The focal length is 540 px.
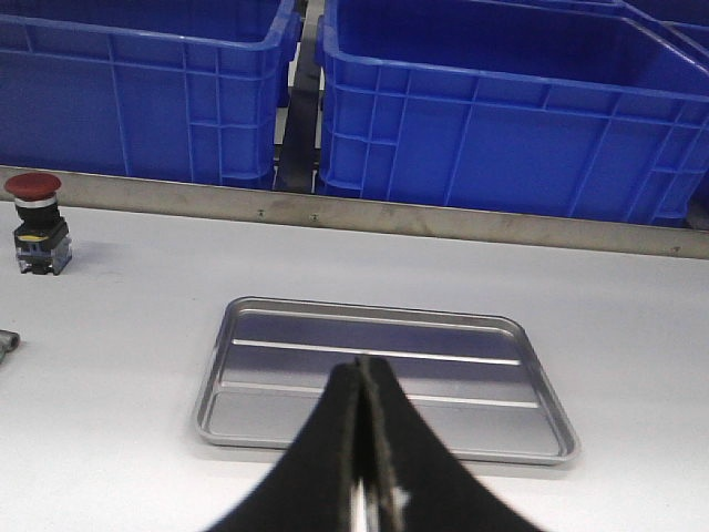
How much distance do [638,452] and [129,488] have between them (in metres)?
0.308

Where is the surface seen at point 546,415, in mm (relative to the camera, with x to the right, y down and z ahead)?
(131, 108, 367)

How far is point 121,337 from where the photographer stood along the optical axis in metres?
0.396

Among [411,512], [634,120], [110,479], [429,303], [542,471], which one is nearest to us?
[411,512]

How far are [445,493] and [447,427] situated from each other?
297mm

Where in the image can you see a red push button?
[33, 222]

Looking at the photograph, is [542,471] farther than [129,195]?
No

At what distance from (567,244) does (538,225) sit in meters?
0.042

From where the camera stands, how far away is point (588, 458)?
13.53 inches

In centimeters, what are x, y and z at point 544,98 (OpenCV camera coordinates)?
(17.9, -14.3, 50.8)

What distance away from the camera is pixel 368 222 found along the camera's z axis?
0.589m

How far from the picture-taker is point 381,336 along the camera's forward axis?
0.425 meters

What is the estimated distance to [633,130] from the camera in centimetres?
52.9

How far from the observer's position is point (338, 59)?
496mm

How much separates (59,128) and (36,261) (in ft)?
0.515

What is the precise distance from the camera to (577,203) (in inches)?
22.88

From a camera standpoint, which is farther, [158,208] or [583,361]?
[158,208]

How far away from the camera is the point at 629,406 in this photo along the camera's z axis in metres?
0.391
